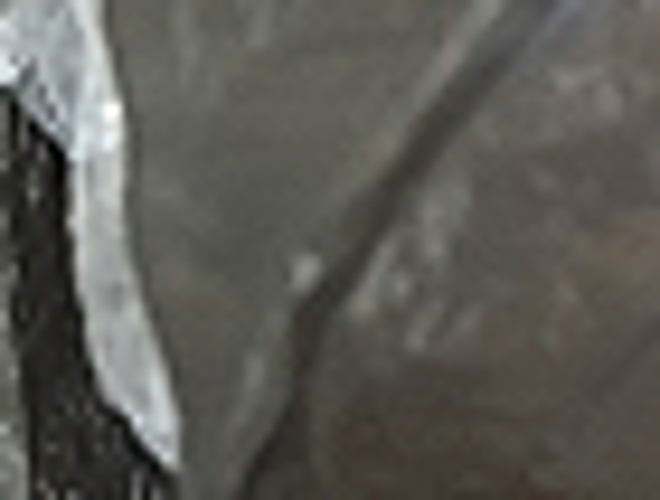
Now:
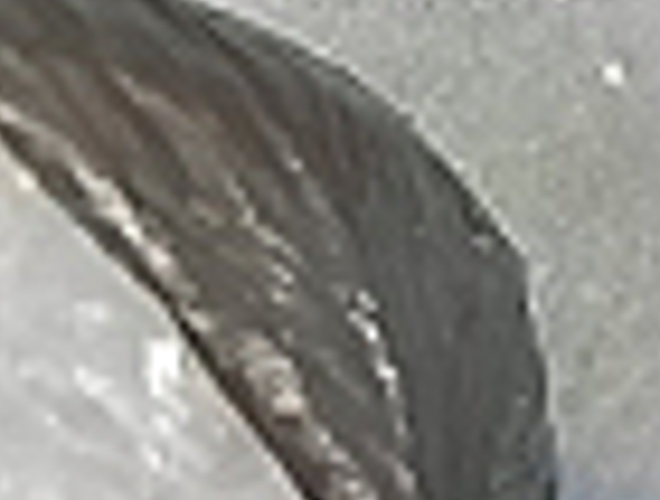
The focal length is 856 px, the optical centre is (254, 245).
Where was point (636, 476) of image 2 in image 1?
out of view
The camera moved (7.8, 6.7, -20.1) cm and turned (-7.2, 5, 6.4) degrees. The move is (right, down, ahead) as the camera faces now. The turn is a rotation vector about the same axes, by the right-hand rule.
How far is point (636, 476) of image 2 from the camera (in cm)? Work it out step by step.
Match in image 1: out of view, so can't triangulate
Depth by eye ≈ 70.6 cm
